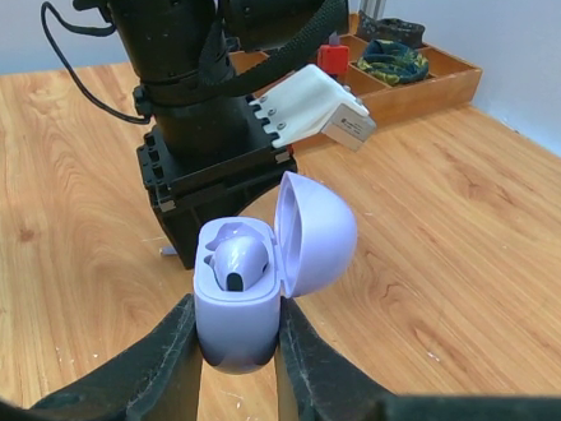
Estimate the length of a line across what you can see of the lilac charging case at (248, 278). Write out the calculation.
Real span ~ 4.6 cm
Edge pixels: (198, 338), (325, 188)
Span in the image = sqrt((325 - 198)**2 + (338 - 188)**2) = 197 px
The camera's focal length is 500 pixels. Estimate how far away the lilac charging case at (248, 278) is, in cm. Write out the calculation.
Depth = focal length * real span / span in the image = 500 * 4.6 / 197 = 11.7 cm
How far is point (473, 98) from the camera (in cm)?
72.0
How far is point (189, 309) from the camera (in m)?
0.132
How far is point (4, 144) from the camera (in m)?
0.510
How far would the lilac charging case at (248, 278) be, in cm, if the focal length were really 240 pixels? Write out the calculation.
Depth = focal length * real span / span in the image = 240 * 4.6 / 197 = 5.6 cm
